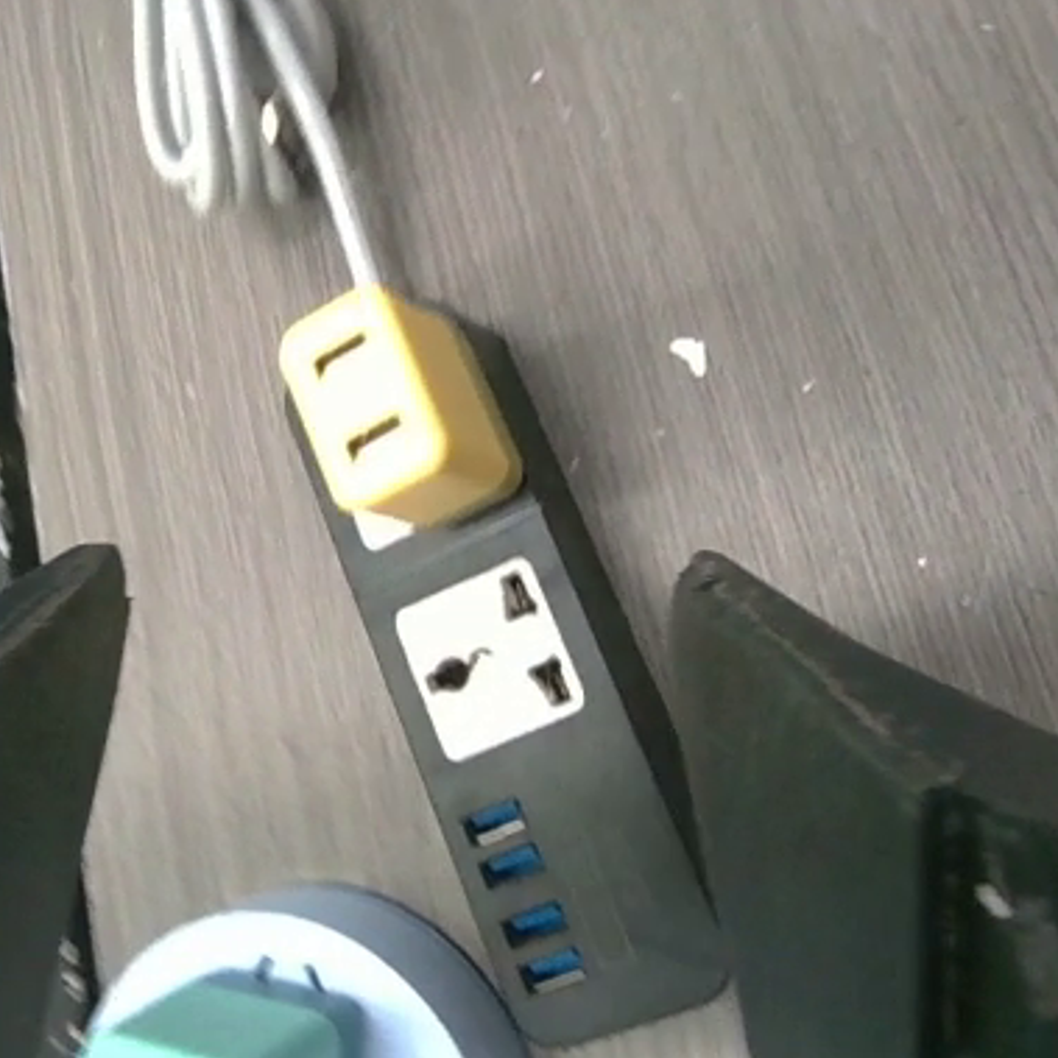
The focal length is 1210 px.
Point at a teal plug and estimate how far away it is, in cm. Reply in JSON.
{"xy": [241, 1031], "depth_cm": 23.9}
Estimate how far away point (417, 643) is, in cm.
26.4
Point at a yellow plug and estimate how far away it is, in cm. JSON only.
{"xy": [406, 431], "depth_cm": 22.4}
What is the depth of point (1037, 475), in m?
0.25
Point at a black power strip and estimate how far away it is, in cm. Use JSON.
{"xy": [520, 682], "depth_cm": 25.4}
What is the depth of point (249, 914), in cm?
27.4
